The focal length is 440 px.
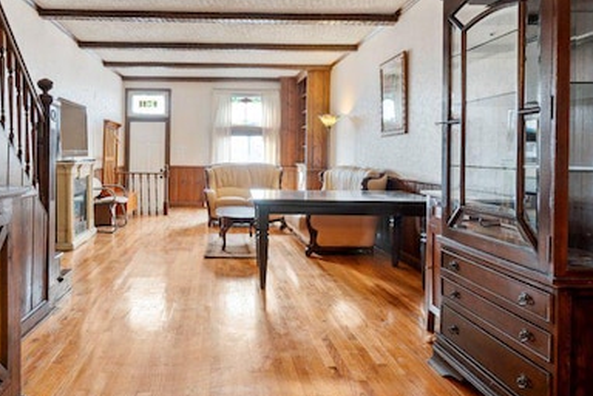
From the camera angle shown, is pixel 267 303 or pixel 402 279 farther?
pixel 402 279

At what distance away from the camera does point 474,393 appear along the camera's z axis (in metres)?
2.36

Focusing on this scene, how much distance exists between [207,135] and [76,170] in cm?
431

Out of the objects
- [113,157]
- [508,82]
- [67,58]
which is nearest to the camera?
[508,82]

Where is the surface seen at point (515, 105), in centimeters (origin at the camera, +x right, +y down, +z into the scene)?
(90, -40, 201)

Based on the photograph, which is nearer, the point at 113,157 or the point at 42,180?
the point at 42,180

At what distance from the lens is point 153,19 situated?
461 cm

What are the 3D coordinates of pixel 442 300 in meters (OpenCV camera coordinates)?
(0.74, 0.53, 2.56)

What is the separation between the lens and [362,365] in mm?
2512

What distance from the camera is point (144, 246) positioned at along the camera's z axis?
508cm

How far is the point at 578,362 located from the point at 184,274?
2.95 m

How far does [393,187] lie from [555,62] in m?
3.34

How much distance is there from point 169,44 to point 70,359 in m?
4.69

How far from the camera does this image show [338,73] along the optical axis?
24.3 feet

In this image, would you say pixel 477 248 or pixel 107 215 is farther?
pixel 107 215

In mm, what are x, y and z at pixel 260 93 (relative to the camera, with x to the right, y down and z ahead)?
(-787, -2176, 9047)

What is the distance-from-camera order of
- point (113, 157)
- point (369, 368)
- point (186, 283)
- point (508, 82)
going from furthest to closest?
point (113, 157) → point (186, 283) → point (369, 368) → point (508, 82)

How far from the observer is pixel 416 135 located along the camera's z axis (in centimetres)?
469

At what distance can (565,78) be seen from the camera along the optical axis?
1723 millimetres

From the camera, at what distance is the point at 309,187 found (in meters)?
8.03

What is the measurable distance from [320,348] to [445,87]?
159cm

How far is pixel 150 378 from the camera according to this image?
2.18 metres

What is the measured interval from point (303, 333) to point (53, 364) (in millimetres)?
1448
